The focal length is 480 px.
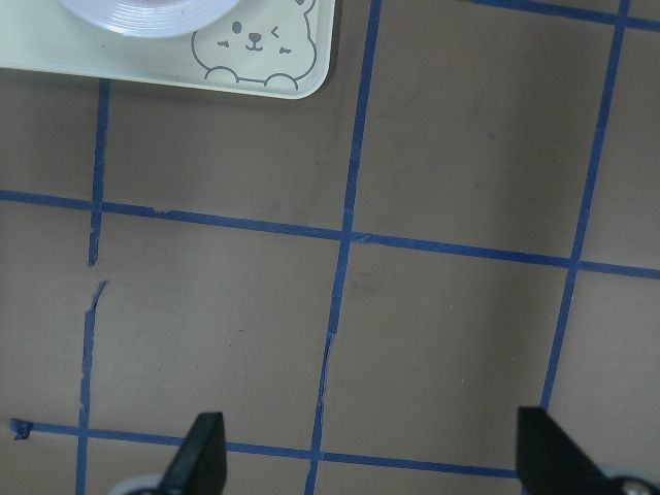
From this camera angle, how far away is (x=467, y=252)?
1.595 ft

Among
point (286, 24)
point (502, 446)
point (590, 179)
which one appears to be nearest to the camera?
point (286, 24)

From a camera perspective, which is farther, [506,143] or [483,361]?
[483,361]

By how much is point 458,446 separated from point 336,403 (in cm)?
14.2

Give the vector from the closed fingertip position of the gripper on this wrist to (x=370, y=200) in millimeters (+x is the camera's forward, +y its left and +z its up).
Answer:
(315, -24, 104)

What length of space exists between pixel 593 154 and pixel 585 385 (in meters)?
0.246

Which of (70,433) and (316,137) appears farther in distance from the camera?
(70,433)

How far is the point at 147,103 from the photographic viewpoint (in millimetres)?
450

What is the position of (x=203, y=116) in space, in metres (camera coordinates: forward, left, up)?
(0.455, 0.126, 0.122)

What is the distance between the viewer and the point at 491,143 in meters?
0.470

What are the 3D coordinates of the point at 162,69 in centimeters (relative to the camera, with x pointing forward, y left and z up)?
(44.4, 16.2, 16.3)

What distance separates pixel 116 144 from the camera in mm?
454

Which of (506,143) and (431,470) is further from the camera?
(431,470)

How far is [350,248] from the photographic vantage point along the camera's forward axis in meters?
0.481

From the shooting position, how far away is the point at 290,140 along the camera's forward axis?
46.2 centimetres

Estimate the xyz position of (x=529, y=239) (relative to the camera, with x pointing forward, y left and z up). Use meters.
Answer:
(0.487, -0.197, 0.005)

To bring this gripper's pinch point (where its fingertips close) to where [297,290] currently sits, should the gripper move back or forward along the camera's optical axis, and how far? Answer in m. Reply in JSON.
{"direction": "forward", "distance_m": 0.325}

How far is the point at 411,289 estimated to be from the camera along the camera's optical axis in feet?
1.608

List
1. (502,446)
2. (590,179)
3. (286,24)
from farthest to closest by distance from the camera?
(502,446) → (590,179) → (286,24)

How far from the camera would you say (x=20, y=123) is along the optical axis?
447 mm

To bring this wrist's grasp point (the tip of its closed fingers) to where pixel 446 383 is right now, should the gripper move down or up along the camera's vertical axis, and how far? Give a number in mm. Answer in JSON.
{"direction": "down", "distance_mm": 88}

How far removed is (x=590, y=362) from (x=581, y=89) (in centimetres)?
28.4

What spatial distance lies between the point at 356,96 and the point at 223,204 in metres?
0.166

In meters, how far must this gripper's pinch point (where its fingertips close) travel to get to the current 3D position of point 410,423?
0.383

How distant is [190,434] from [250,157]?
0.362 meters

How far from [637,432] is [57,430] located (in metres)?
0.626

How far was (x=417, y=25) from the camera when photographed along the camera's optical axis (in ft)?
1.478
